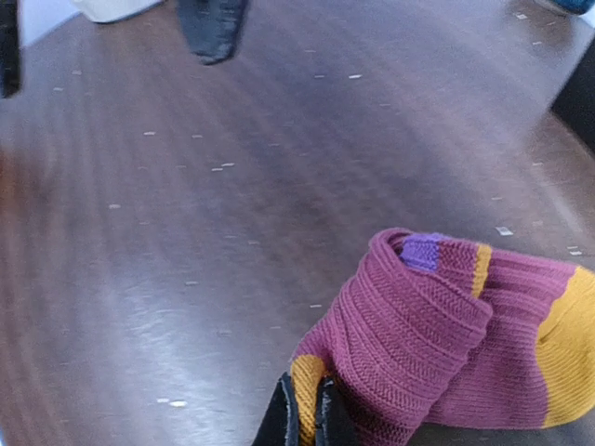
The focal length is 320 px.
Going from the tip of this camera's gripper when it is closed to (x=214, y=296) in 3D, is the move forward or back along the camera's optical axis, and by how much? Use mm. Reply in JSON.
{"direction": "forward", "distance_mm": 31}

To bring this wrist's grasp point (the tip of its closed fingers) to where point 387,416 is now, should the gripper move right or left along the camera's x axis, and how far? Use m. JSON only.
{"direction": "right", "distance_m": 0.022}

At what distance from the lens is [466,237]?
5.04 inches

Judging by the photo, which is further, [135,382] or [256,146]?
[256,146]

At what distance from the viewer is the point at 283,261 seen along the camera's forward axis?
0.13 m

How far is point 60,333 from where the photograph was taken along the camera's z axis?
11.6 cm

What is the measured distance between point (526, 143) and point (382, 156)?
9.5cm

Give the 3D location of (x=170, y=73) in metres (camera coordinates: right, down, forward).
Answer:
(-0.091, -0.101, 0.188)

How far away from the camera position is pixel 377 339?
82mm

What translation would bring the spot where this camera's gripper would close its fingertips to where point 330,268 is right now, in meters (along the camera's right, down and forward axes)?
(0.010, -0.035, 0.034)

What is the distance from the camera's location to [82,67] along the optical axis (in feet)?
0.69

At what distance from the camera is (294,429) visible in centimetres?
6.3

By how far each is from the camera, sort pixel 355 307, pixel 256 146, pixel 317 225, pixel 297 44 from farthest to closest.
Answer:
pixel 297 44, pixel 256 146, pixel 317 225, pixel 355 307

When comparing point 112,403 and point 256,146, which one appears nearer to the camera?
point 112,403

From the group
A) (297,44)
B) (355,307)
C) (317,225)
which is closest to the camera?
(355,307)

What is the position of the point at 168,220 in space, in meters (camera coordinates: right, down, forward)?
(-0.062, 0.000, 0.139)

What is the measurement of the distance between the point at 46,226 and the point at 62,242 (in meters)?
0.02

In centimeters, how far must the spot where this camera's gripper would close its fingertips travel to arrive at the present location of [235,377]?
3.2

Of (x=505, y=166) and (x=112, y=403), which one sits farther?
(x=505, y=166)

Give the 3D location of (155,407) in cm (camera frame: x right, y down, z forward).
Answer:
(-5.9, 7.6, 10.3)

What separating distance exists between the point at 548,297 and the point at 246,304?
12.4cm

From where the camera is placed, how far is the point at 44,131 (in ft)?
0.59

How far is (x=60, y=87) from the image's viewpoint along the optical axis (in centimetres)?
20.2

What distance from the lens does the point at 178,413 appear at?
102 millimetres

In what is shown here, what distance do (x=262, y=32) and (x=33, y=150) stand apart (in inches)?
7.59

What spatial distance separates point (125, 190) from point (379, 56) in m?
0.17

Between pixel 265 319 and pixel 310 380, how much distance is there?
0.04 meters
